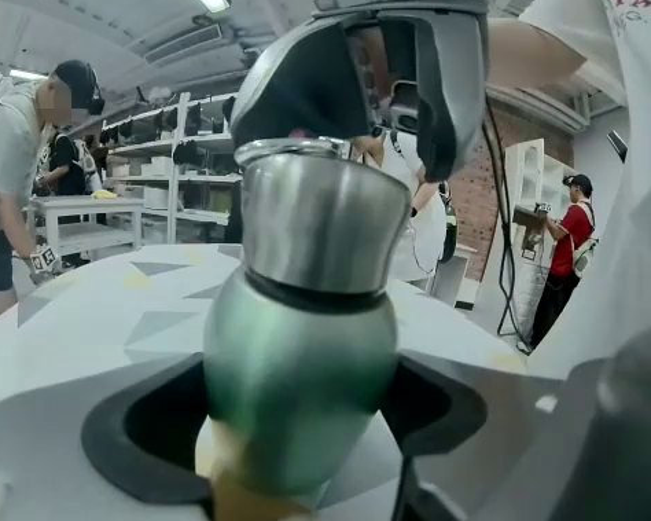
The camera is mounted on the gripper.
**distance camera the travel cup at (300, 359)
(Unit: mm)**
Maybe 53 mm.

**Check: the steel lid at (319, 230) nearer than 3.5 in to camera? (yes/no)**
yes

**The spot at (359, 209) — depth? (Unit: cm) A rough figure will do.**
5 cm.

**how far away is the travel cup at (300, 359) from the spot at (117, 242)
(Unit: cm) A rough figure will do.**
Best guess: 140 cm.

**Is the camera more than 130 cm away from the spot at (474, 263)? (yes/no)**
yes

